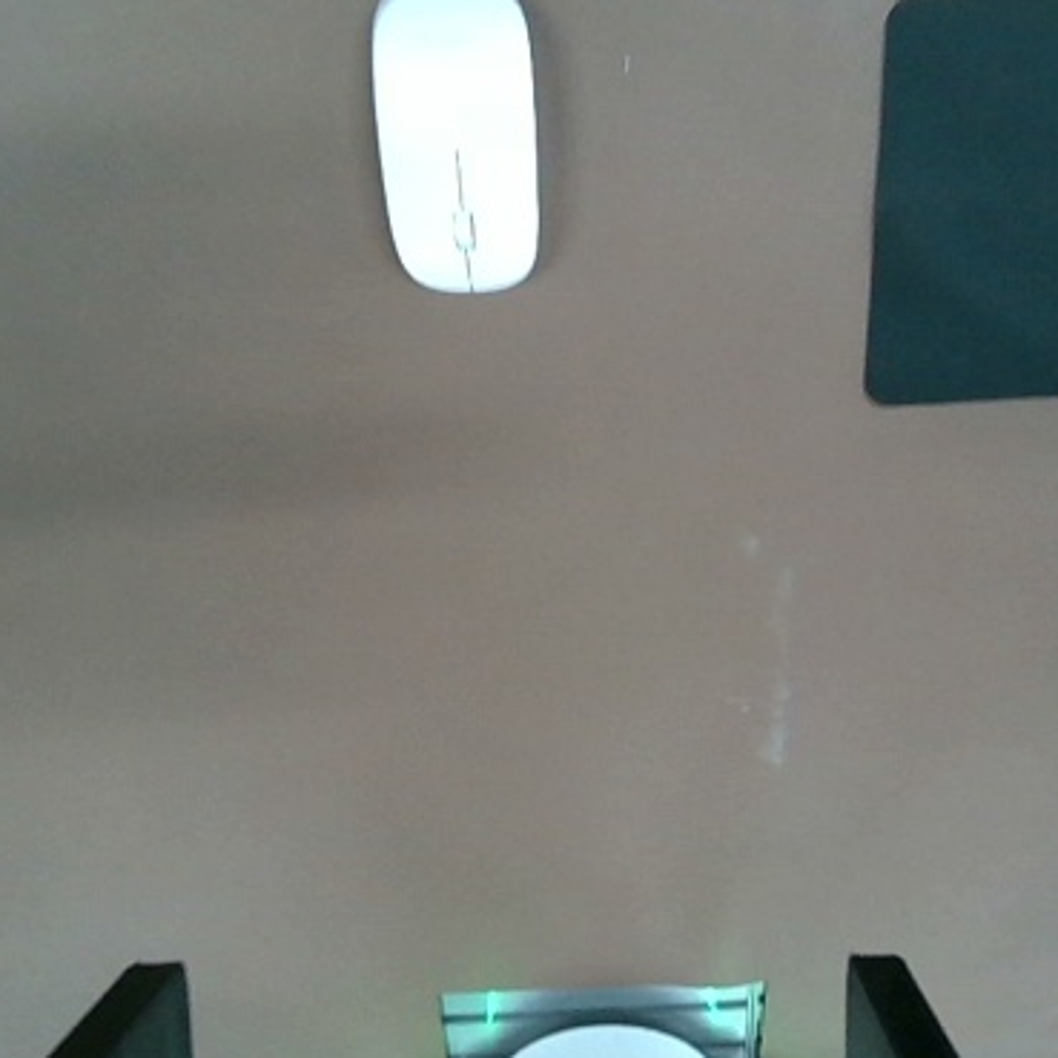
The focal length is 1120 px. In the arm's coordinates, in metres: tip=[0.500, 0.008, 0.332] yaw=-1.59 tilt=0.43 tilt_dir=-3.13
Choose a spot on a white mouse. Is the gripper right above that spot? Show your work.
White mouse: pixel (454, 64)
Where the gripper would land: (549, 303)
Error right in the picture ≈ -0.030 m
Error up in the picture ≈ 0.093 m
Picture right, in the arm's axes = (cos(yaw), sin(yaw)) = (cos(-1.59), sin(-1.59)) = (-0.019, -1.000)
Picture up, in the arm's axes = (-sin(yaw), cos(yaw)) = (1.000, -0.019)
Move = error right × picture right + error up × picture up = -0.030 × (-0.019, -1.000) + 0.093 × (1.000, -0.019) = (0.094, 0.028) m
New position = tip + move = (0.500, 0.008) + (0.094, 0.028) = (0.594, 0.036) m
Length of the move = √(0.094² + 0.028²) = 0.098 m
Lined up (within 0.02 m)? 0.098 ≥ 0.02, so no
